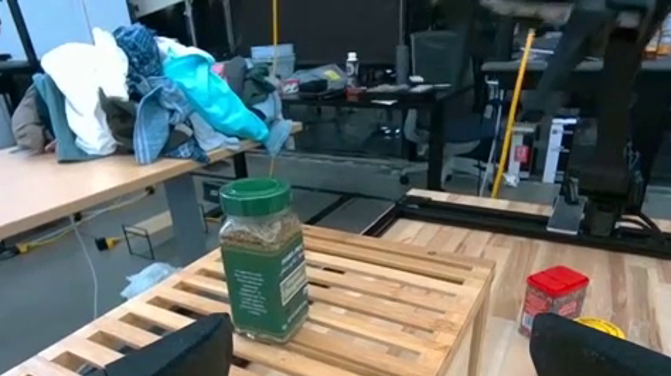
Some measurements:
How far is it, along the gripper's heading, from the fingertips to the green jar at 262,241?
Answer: The green jar at 262,241 is 173 millimetres ahead.
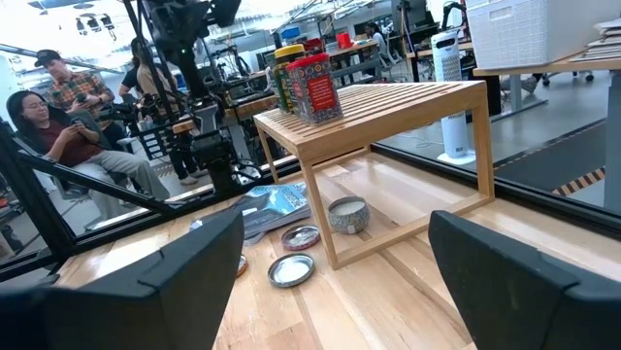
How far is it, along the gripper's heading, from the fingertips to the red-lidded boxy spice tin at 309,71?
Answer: The red-lidded boxy spice tin at 309,71 is 299 millimetres ahead.
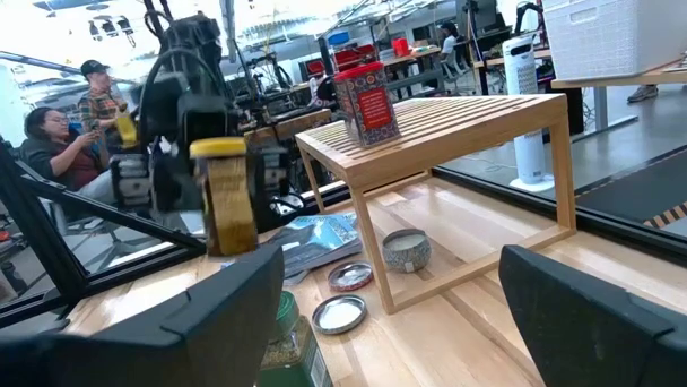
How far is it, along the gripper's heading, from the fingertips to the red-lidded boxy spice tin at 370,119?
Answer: The red-lidded boxy spice tin at 370,119 is 299 millimetres ahead.
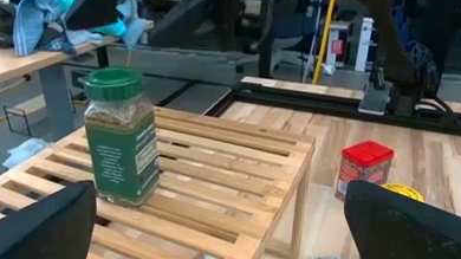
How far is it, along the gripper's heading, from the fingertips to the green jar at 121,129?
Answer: The green jar at 121,129 is 172 millimetres ahead.
